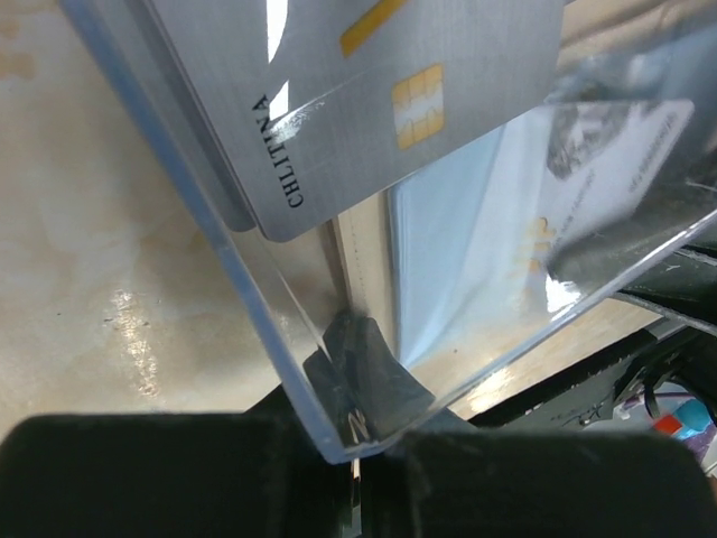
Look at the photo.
Judging from the image, how far is the surface at (458, 327) from the surface at (104, 300) (inches)? Round it.
5 inches
camera to the surface at (361, 210) distance pls
Report lengths in inches. Round it.
5 inches
Is the surface at (104, 300) nearer the camera than the surface at (626, 26), or is it the reverse?
the surface at (104, 300)
Is the surface at (458, 327) farther from the camera than the surface at (627, 45)? Answer yes or no.
yes
Judge whether the surface at (111, 47) lies more than 4.3 inches away from the camera. Answer yes or no.
no
